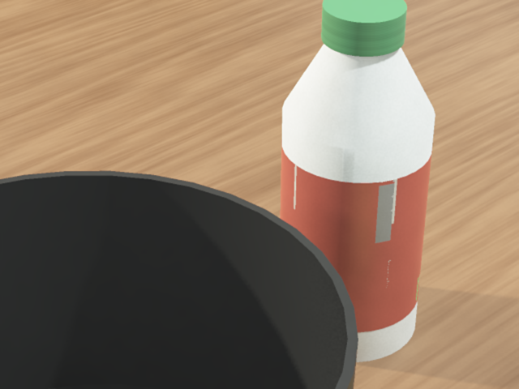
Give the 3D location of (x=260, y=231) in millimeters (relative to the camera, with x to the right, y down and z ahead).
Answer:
(0, 12, 410)

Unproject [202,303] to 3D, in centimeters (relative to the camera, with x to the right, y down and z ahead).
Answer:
(-2.0, 3.9, 44.2)

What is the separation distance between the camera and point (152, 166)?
62.0cm

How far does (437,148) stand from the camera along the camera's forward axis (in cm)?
63.8

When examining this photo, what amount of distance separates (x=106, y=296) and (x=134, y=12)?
360 millimetres

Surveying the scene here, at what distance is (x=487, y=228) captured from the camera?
0.58 metres

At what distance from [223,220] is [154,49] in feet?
1.08

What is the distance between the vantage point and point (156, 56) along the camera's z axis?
2.380 feet

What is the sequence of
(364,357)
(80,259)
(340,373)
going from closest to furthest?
(340,373) < (80,259) < (364,357)

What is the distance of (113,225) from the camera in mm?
436

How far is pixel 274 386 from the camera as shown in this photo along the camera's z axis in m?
0.43

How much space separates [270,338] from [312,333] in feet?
0.10

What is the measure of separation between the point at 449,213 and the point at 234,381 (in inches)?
7.00

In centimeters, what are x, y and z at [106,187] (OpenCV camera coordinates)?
(-5.2, -0.2, 42.8)

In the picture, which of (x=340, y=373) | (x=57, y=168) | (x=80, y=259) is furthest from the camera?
(x=57, y=168)

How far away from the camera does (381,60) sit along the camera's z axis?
442 millimetres

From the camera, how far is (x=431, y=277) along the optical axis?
543 mm

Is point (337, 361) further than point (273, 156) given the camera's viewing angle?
No

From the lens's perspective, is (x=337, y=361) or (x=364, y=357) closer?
(x=337, y=361)

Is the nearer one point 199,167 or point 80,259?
point 80,259

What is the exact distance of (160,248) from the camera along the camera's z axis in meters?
0.44

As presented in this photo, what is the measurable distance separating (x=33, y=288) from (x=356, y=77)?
13.7 centimetres

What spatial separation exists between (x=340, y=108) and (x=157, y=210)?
74 millimetres
